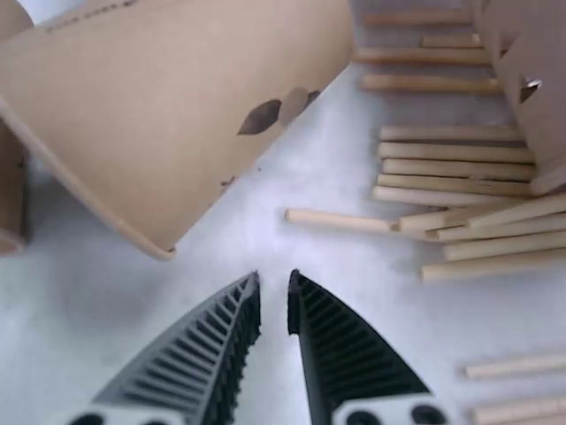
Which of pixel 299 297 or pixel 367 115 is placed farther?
pixel 367 115

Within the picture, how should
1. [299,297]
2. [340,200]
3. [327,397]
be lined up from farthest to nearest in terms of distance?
1. [340,200]
2. [299,297]
3. [327,397]

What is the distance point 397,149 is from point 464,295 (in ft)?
0.170

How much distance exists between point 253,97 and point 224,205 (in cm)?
5.0

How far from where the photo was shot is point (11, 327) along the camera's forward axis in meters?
0.146

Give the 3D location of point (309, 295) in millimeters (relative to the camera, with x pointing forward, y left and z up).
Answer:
(116, -8, -24)

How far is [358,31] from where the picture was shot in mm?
150

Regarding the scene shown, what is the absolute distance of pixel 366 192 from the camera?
13.7 centimetres

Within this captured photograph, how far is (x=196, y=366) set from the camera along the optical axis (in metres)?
0.092

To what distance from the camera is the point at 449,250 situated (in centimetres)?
12.5

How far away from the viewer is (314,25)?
0.361ft

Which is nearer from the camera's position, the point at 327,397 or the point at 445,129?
the point at 327,397

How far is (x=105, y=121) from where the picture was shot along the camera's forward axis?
8.6cm

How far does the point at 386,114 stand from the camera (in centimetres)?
14.1

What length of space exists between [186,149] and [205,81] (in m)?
0.017

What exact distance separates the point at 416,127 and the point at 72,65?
0.103 m

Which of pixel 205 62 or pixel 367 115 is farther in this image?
pixel 367 115

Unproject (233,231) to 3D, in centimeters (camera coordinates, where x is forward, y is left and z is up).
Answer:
(14.1, 1.8, -0.7)

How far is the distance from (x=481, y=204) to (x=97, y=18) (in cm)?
11.9

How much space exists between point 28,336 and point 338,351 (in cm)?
11.7

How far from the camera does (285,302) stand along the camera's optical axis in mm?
135

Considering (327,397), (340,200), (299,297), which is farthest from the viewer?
(340,200)

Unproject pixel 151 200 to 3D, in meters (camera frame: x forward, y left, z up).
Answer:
(0.096, 0.031, 0.003)
